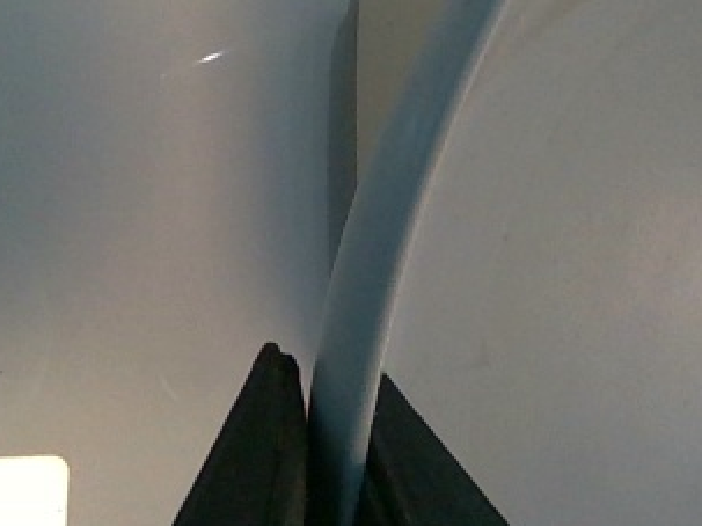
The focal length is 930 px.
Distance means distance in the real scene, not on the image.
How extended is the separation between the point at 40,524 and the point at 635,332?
10.46 inches

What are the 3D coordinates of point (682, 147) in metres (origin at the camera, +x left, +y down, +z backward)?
(-0.051, -0.018, -0.149)

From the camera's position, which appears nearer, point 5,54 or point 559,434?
point 559,434

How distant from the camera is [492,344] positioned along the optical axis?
129mm

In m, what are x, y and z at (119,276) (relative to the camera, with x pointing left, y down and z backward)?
(0.095, 0.006, -0.372)

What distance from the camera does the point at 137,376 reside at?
37.4 cm

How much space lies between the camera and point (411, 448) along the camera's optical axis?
8.4cm

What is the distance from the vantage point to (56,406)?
1.150 feet

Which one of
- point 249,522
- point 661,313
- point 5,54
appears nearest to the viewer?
point 249,522

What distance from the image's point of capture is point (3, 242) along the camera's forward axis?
34.2cm

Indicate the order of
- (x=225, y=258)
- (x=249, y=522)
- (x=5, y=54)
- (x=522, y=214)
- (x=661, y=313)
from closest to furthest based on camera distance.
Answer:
(x=249, y=522)
(x=522, y=214)
(x=661, y=313)
(x=5, y=54)
(x=225, y=258)

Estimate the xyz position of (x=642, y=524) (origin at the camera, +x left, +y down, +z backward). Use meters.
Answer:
(-0.046, 0.042, -0.160)

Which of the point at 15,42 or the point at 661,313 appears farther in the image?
the point at 15,42

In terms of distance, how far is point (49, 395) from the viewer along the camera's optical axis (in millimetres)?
349

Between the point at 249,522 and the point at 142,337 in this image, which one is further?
the point at 142,337

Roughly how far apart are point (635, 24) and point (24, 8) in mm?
286

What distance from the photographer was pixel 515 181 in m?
0.126

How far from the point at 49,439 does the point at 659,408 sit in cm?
25.5

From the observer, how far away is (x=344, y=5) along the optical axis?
462 millimetres

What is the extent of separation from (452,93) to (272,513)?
1.54 inches

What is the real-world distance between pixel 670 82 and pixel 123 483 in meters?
0.285

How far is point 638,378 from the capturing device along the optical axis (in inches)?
5.95
